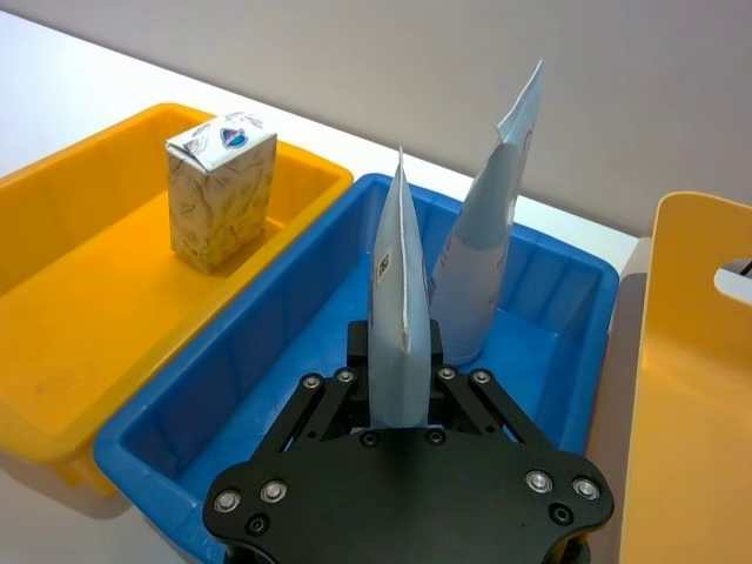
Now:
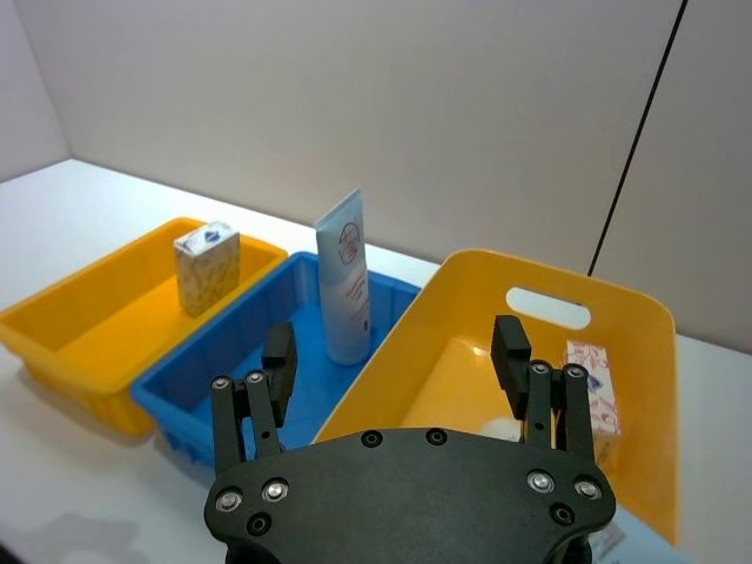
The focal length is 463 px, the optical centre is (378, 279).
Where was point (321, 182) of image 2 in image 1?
[380, 68]
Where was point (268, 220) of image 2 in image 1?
[292, 121]
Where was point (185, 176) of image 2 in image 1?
[168, 47]
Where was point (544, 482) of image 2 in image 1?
on the gripper
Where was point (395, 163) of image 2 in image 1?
[508, 44]
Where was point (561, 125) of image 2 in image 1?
out of view
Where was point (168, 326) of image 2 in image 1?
[154, 282]
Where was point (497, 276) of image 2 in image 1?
[719, 241]
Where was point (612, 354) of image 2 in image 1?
out of view
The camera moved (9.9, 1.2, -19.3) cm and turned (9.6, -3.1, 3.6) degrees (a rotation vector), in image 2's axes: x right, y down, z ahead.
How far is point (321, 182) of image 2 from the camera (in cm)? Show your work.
Same point in image 1: (380, 68)
Lens distortion: small
Corrected for the turn = (380, 68) rotated by (-9.6, 3.1, -3.6) degrees = (394, 155)
Parallax in x = 394 − 321 = 73 px
Pixels from centre = 394 − 378 = 16 px
Depth = (focal length × move right − pixels from centre × move ahead) ÷ parallax = (463 × 9.9 − 16 × (-19.3)) ÷ 73 = (4583.7 − (-308.8)) ÷ 73 = 4892.5 ÷ 73 = 67.0 cm
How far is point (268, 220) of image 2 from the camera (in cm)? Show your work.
Same point in image 1: (292, 121)
Lens distortion: small
Corrected for the turn = (292, 121) rotated by (-9.6, 3.1, -3.6) degrees = (314, 209)
Parallax in x = 314 − 268 = 46 px
Pixels from centre = 314 − 378 = -64 px
Depth = (focal length × move right − pixels from centre × move ahead) ÷ parallax = (463 × 9.9 − (-64) × (-19.3)) ÷ 46 = (4583.7 − 1235.2) ÷ 46 = 3348.5 ÷ 46 = 72.8 cm
